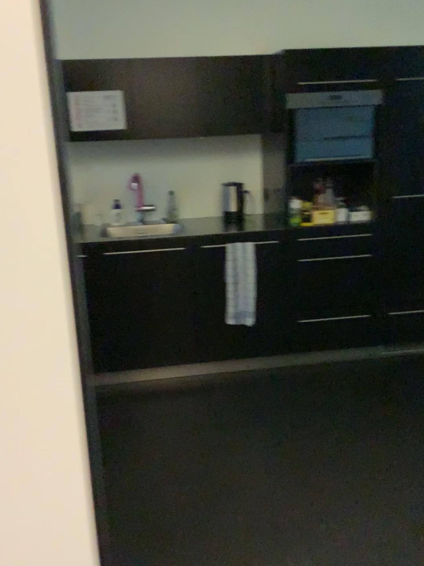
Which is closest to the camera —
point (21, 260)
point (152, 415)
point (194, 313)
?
point (21, 260)

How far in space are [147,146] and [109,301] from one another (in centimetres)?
104

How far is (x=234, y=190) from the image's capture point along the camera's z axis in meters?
4.12

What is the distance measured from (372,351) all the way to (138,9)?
2.56 meters

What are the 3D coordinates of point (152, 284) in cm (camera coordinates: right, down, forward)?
(-34, 1, 358)

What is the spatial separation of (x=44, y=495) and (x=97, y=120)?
301 cm

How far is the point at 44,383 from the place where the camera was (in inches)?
29.7

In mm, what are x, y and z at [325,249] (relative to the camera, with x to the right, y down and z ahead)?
(678, -202, 3678)

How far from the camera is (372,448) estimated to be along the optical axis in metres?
2.91

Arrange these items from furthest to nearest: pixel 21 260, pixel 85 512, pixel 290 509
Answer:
pixel 290 509 > pixel 85 512 > pixel 21 260

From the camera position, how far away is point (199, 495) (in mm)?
2613

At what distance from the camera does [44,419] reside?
0.77 m

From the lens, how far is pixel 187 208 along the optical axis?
410cm

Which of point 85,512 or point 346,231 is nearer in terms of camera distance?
point 85,512

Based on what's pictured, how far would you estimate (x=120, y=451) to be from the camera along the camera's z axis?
298 centimetres

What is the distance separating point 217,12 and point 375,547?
3118 mm

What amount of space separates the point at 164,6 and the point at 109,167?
1.05 metres

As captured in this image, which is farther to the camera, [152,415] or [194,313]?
[194,313]

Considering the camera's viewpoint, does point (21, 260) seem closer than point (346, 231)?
Yes

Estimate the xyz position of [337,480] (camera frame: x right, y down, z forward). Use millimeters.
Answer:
(540, 850, 2674)

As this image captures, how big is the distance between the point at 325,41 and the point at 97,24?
4.73 feet

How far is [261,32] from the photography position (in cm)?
388

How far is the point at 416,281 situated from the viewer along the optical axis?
3807 millimetres
